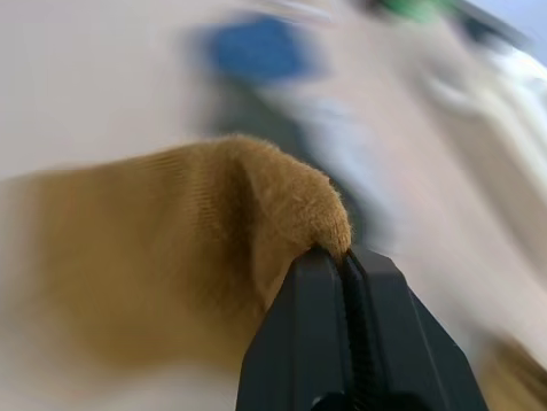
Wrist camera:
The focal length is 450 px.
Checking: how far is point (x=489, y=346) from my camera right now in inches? Measured from the camera, point (x=489, y=346) is 15.6 inches away.
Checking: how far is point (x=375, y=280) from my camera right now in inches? Measured from the camera, point (x=375, y=280) is 3.0 inches away.
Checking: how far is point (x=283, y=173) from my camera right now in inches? Measured from the camera, point (x=283, y=173) is 3.8 inches away.
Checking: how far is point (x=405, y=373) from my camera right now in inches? Measured from the camera, point (x=405, y=373) is 2.4 inches away.
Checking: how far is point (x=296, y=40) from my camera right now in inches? Measured from the camera, point (x=296, y=40) is 18.0 inches away.
